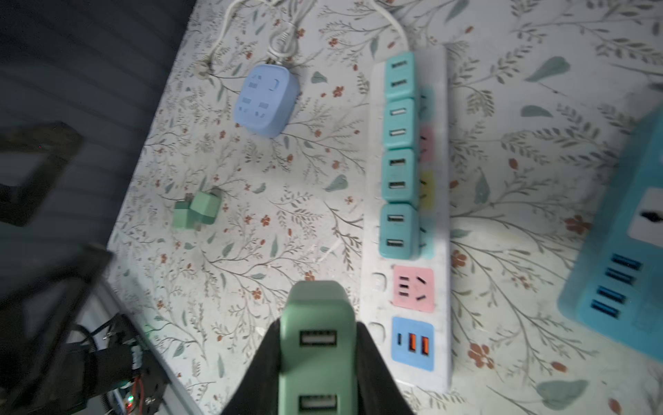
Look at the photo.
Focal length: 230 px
Measure longest side of the blue cube socket seen at (399,134). [inches] Answer: I'd put the blue cube socket seen at (399,134) at 1.6 in.
At what distance from the camera does the blue cube socket seen at (399,134) appear in inches? Answer: The depth is 7.6 in.
Jaw opening for the blue cube socket seen at (399,134) in inches? Answer: It measures about 1.1 in.
Give the 3D distance separating the blue cube socket seen at (399,134) and the white power strip seen at (378,310). [inches] Answer: About 5.9 in apart.
How far into the scene is the plug seen at (399,218), counting from the camera in inches? Answer: 7.2 in.
